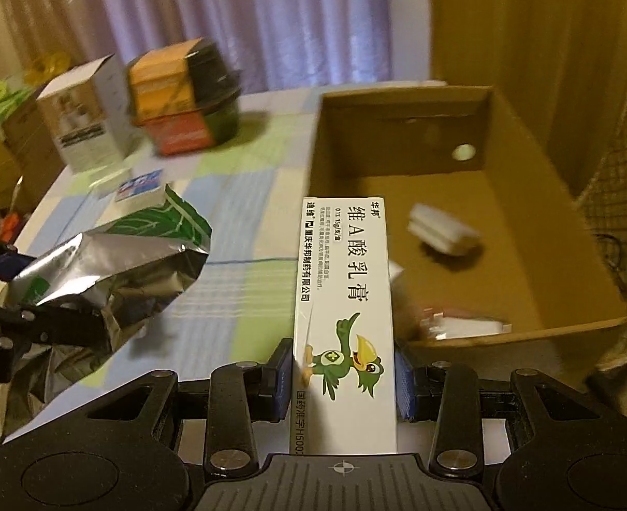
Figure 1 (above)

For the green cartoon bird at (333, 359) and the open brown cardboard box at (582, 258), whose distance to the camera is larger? open brown cardboard box
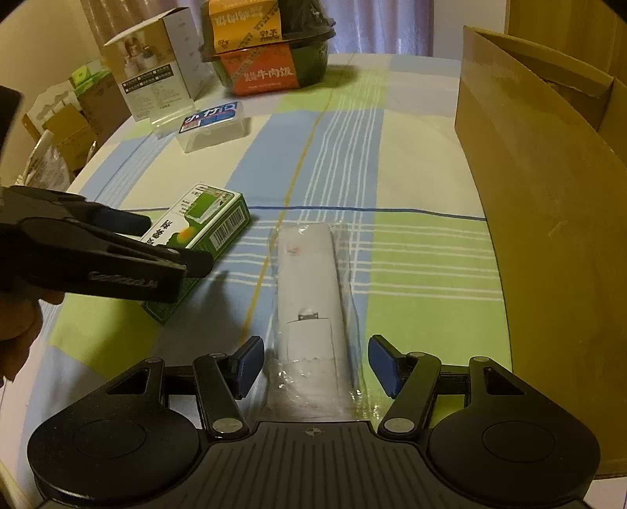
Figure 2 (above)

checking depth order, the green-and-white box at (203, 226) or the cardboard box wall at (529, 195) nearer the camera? cardboard box wall
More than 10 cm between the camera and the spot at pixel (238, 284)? yes
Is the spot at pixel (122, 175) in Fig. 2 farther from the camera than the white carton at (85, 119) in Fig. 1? no
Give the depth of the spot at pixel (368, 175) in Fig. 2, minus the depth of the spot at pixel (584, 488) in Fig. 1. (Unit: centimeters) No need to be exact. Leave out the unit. 21
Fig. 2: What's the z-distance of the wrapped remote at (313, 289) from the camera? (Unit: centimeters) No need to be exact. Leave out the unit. 16
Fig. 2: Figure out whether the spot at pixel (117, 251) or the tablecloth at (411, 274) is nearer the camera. spot at pixel (117, 251)
